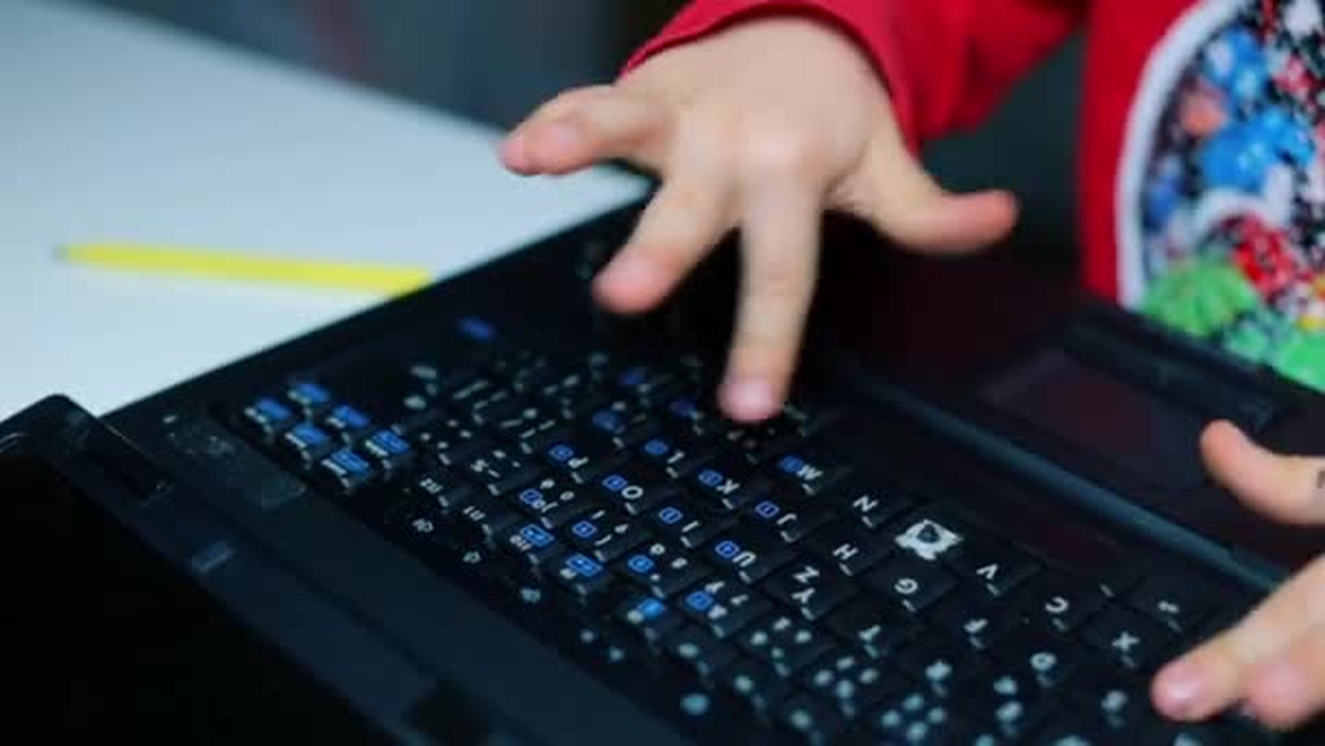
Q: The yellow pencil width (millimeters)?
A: 7 millimetres.
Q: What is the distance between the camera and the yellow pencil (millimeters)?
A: 795 millimetres.
